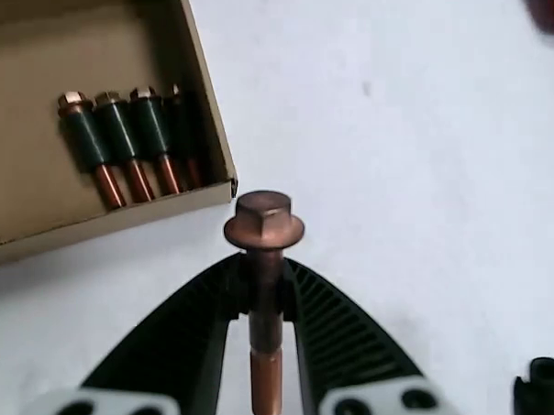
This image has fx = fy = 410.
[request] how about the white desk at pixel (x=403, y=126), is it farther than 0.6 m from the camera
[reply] nope
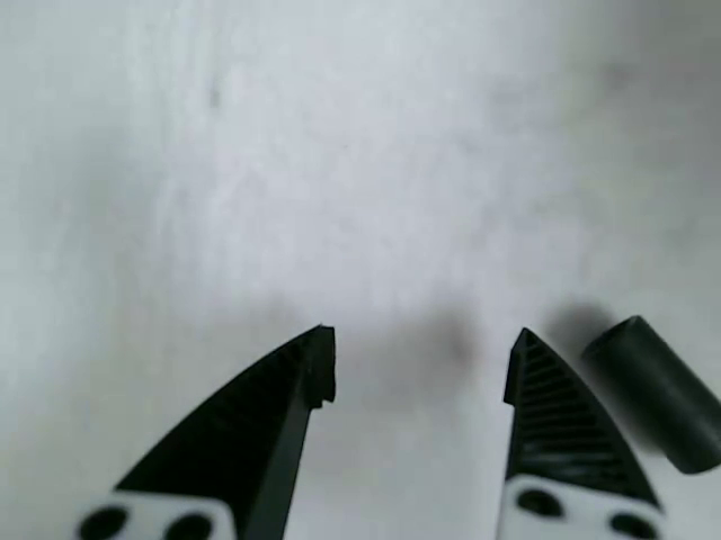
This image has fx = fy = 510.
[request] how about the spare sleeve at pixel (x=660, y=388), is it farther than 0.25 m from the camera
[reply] nope
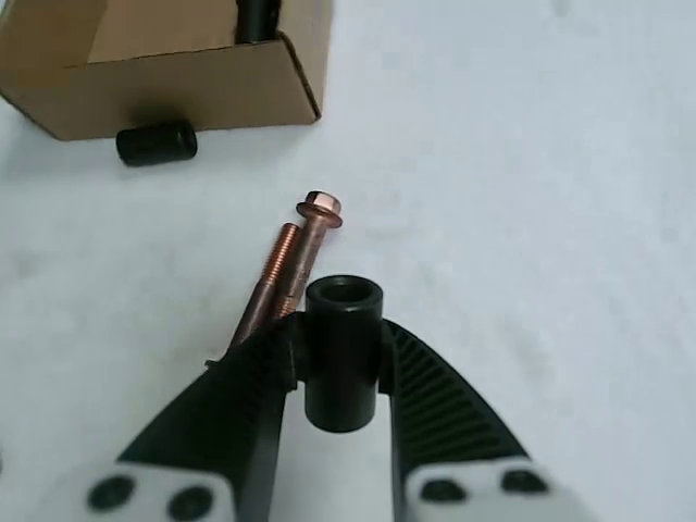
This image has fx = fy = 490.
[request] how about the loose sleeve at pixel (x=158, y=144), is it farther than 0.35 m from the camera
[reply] nope
